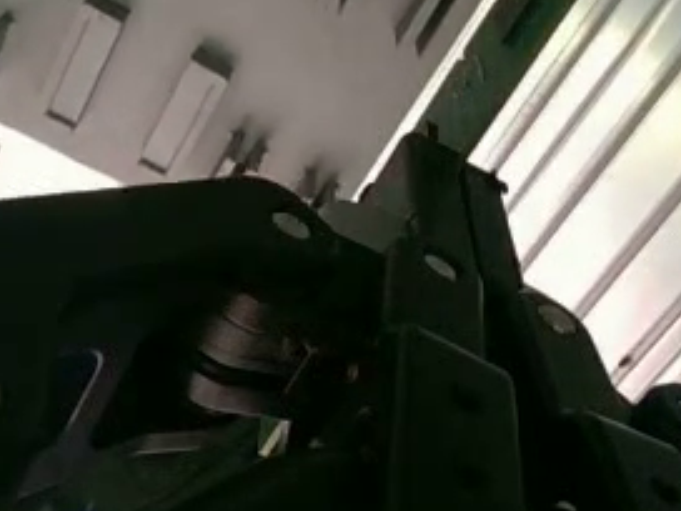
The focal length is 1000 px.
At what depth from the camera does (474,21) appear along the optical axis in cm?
40.9

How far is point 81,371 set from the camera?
0.100 meters

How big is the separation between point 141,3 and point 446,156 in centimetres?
27.1

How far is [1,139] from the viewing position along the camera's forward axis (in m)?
0.450

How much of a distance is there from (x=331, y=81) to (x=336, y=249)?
30.6cm

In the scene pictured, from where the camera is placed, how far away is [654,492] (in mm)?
94

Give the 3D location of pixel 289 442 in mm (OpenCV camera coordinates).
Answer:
(-6, 21, 111)

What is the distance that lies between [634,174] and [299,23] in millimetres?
163

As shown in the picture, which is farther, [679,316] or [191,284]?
[679,316]

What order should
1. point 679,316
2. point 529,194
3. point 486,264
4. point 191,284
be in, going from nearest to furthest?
point 191,284
point 486,264
point 529,194
point 679,316

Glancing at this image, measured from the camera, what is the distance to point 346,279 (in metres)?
0.119

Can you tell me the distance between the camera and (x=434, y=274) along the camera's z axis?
12.2 centimetres

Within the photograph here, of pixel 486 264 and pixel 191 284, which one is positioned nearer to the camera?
pixel 191 284

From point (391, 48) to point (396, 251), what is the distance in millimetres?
298

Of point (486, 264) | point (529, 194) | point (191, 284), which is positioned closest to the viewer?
point (191, 284)

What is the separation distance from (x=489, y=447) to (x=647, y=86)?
360mm

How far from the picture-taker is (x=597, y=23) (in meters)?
0.406

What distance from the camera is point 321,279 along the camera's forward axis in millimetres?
115

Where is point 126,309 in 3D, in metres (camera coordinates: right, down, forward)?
(-0.021, 0.005, 0.099)

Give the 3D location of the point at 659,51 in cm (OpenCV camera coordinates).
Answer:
(13.4, -8.5, 41.0)

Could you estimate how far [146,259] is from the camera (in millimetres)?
99

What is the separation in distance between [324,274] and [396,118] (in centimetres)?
31.7
